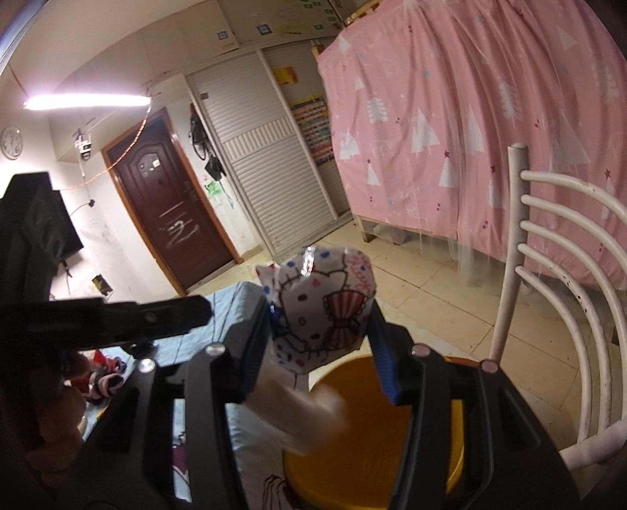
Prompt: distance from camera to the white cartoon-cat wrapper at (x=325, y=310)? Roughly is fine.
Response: approx. 10 centimeters

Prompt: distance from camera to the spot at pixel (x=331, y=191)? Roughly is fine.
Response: approx. 239 centimeters

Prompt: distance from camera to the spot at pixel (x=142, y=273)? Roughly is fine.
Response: approx. 226 centimeters

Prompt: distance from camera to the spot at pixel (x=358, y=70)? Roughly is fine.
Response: approx. 116 centimeters

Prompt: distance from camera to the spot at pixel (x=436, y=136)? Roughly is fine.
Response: approx. 96 centimeters

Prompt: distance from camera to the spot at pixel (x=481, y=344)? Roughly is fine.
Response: approx. 79 centimeters

